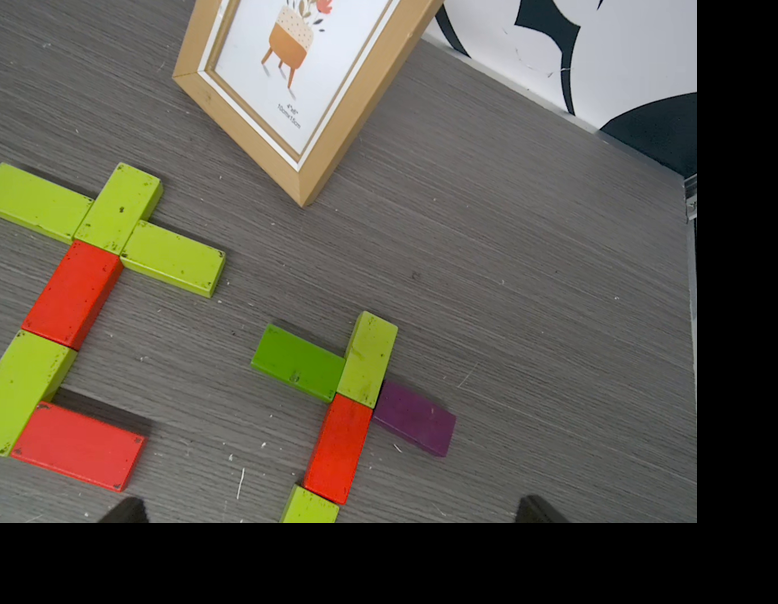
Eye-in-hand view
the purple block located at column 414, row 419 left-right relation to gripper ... right
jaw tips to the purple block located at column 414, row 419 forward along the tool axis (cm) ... 14.0
